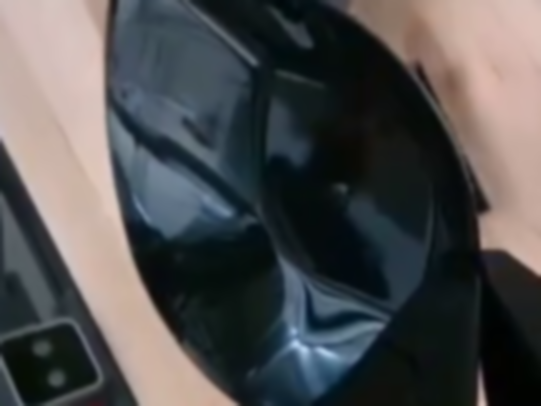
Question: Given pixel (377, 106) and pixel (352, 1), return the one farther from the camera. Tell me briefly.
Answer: Farther: pixel (352, 1)

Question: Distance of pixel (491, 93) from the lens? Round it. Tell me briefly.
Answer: Roughly 24 cm from the viewpoint.

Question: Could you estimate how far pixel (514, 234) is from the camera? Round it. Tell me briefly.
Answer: Looks like 24 cm.

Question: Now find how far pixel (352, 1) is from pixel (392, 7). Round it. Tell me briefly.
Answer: roughly 2 cm

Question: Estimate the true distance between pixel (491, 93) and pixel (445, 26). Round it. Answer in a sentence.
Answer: I'd say 3 cm.

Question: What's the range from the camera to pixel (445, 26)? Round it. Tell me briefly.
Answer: Around 25 cm.

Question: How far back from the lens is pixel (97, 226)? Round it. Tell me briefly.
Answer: Somewhere near 41 cm.

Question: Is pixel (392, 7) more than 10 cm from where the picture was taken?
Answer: yes

